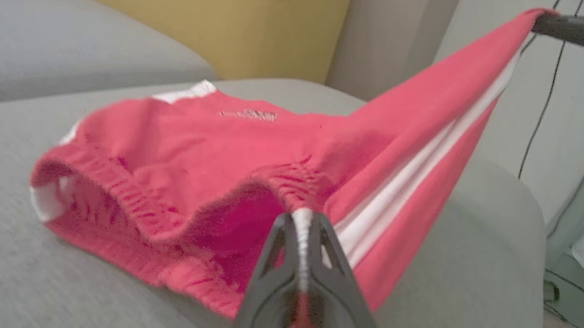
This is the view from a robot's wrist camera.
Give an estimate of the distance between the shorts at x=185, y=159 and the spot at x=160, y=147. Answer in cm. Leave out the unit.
2.2
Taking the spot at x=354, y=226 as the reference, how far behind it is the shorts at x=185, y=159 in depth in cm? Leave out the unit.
12.8
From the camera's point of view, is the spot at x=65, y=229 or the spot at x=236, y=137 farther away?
spot at x=236, y=137
